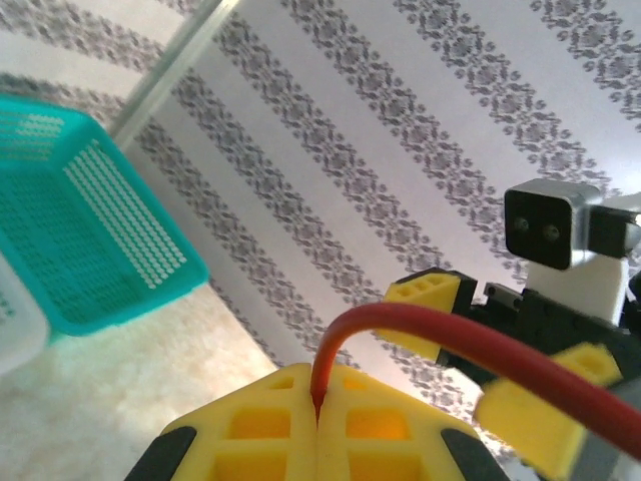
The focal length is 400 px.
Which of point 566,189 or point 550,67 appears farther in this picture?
point 550,67

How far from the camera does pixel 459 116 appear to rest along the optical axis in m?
0.641

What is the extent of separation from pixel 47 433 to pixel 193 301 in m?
0.321

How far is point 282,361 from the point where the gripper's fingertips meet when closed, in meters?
0.775

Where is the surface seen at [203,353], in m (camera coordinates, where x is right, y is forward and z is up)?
(-0.181, 0.646, -0.180)

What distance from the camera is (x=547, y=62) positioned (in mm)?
589

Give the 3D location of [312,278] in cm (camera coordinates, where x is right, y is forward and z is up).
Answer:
(-0.2, 77.8, -6.7)

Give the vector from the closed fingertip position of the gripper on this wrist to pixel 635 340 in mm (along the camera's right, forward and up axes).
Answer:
(143, 81, -9)

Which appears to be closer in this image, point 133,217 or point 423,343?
point 423,343

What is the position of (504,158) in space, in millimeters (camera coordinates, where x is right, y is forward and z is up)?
(309, 635, 138)

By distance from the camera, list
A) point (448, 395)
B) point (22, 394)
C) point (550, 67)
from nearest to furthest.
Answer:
point (22, 394) < point (550, 67) < point (448, 395)

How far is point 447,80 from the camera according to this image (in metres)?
0.635

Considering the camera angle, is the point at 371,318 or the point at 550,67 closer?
the point at 371,318

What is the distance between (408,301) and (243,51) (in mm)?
654

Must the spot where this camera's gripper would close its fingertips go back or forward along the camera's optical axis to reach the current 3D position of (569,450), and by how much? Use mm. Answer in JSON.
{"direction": "forward", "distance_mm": 51}

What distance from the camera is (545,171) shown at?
24.46 inches

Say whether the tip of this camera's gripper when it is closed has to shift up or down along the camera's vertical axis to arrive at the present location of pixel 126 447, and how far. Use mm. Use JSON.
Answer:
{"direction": "down", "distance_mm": 206}

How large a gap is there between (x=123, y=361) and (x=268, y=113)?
0.483 metres

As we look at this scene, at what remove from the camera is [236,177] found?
2.565 feet

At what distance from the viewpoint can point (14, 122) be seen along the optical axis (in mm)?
547

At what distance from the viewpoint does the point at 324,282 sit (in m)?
0.773

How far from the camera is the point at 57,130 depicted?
1.999 feet

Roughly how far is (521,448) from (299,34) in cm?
70.6

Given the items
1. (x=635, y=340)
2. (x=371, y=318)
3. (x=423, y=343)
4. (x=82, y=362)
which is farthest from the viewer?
(x=82, y=362)

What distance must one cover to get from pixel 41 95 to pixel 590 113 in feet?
2.820

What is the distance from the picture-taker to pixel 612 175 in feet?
1.953

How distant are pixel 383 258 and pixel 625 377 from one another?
22.66 inches
